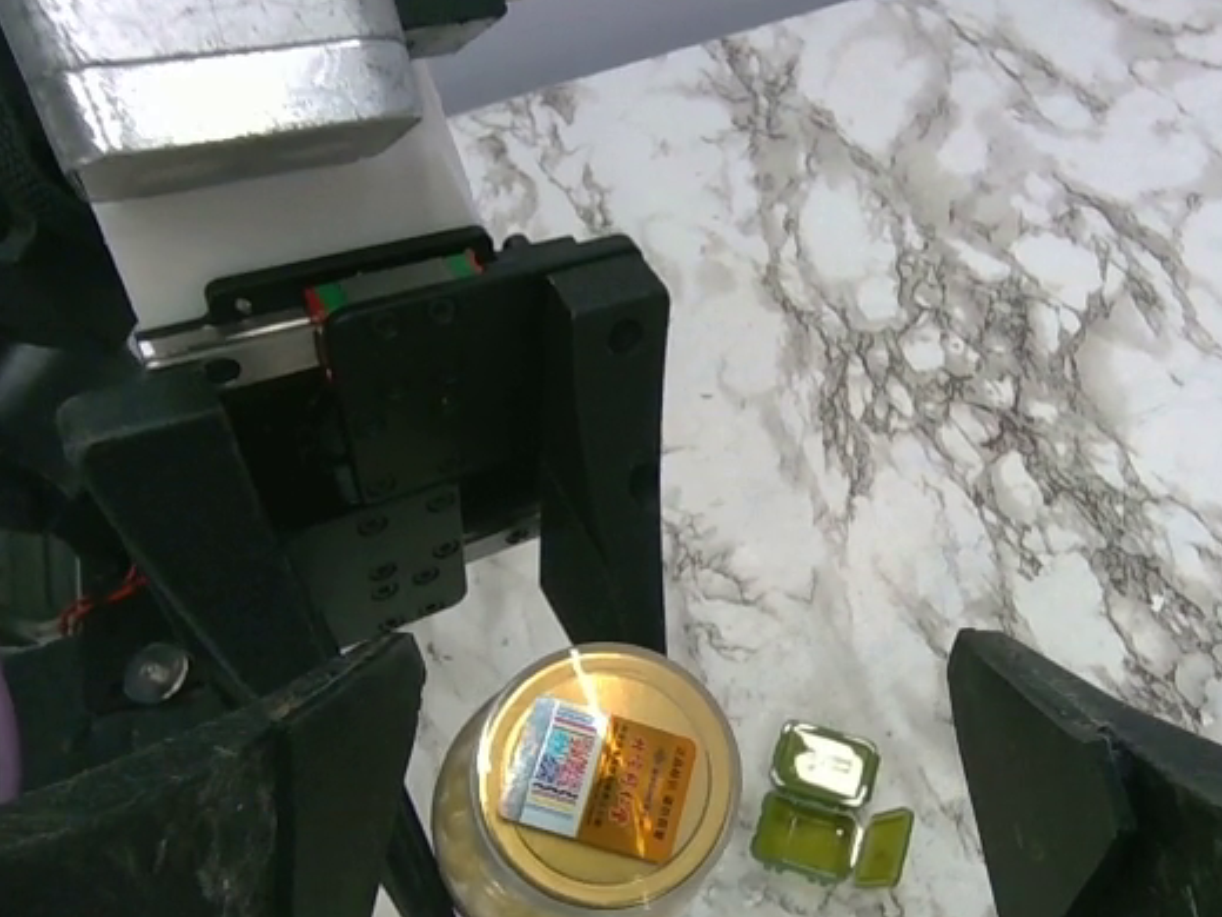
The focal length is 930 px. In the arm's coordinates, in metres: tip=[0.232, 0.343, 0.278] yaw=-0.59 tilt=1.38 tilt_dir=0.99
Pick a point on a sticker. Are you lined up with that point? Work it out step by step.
Sticker: at (600, 781)
Where the gripper would land, going straight down: (744, 880)
Error right in the image ≈ -0.011 m
Error up in the image ≈ -0.023 m, after correcting for the viewing angle (in raw pixels, the point is above the landing spot)
Image right, in the arm's axes = (cos(yaw), sin(yaw)) = (cos(-0.59), sin(-0.59)) = (0.831, -0.556)
Image up, in the arm's axes = (-sin(yaw), cos(yaw)) = (0.556, 0.831)
Move = error right × image right + error up × image up = -0.011 × (0.831, -0.556) + (-0.023) × (0.556, 0.831) = (-0.022, -0.013) m
Goal = tip + move = (0.232, 0.343) + (-0.022, -0.013) = (0.210, 0.330) m
Distance to move = √((-0.022)² + (-0.013)²) = 0.026 m
Lined up (within 0.02 m)? 0.026 ≥ 0.02, so no
